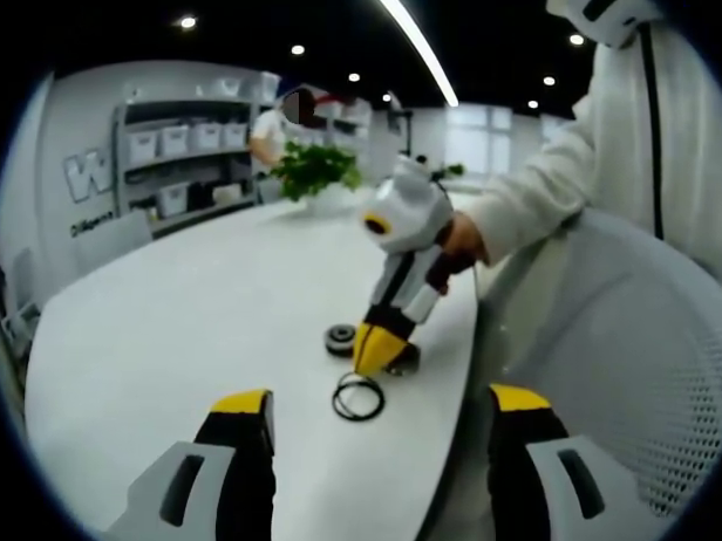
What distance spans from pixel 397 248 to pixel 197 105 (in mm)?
2576

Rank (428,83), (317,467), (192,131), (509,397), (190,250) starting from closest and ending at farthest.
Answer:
(509,397) < (317,467) < (190,250) < (192,131) < (428,83)

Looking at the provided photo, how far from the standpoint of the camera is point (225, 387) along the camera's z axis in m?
0.209

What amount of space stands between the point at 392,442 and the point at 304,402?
0.087 m

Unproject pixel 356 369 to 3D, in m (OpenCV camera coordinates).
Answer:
(-0.004, 0.090, 0.213)

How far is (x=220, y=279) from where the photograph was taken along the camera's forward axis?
1.465ft

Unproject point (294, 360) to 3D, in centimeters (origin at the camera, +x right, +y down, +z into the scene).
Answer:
(-7.3, 9.8, 25.4)

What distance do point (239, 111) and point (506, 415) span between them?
3.058m

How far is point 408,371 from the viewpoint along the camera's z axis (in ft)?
0.758

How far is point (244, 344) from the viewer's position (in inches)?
10.73

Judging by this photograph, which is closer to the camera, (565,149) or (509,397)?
(509,397)

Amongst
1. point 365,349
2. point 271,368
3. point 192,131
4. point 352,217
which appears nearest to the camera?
point 365,349

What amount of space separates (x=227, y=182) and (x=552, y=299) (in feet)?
10.444

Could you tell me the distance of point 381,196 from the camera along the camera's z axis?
0.210 meters

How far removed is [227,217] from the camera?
109.5 centimetres

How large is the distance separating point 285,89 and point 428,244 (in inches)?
152.09

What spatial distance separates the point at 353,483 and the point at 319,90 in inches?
177.73

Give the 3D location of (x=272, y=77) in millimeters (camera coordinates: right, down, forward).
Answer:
(-1086, -2299, 2171)

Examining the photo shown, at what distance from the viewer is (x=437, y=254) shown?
0.686 feet

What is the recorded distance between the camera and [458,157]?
4.146m

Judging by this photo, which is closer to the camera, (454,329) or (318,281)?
(454,329)

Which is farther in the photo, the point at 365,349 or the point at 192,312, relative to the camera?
the point at 192,312

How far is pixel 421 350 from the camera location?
0.866 ft
